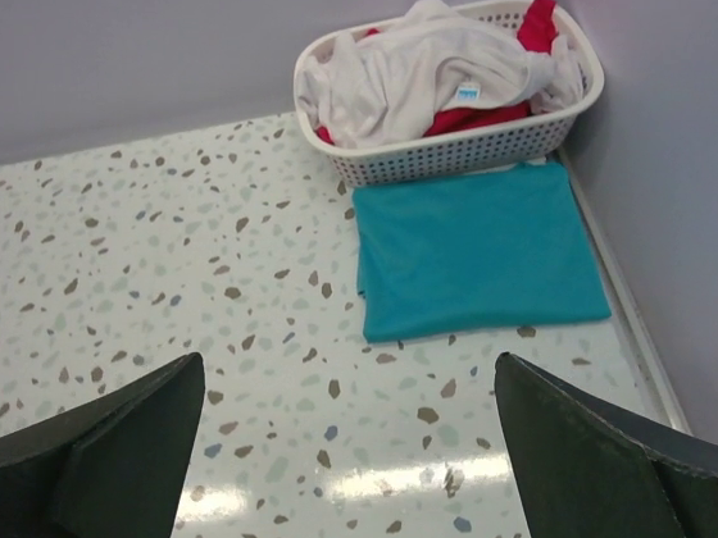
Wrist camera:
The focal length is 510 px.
[request] How wide does the teal cloth near (x=468, y=251) measure?
(1) 95.1 centimetres
(2) 48.6 centimetres
(3) 186.0 centimetres
(4) 24.8 centimetres
[reply] 4
[request] How far is the teal cloth near (x=468, y=251) from me, looking through this camera?
(1) 155.0 centimetres
(2) 78.2 centimetres
(3) 110.1 centimetres
(4) 55.5 centimetres
[reply] 4
[request] Depth estimate for the fabric near (x=375, y=97), please.
(1) 57.4 centimetres
(2) 102.8 centimetres
[reply] 1
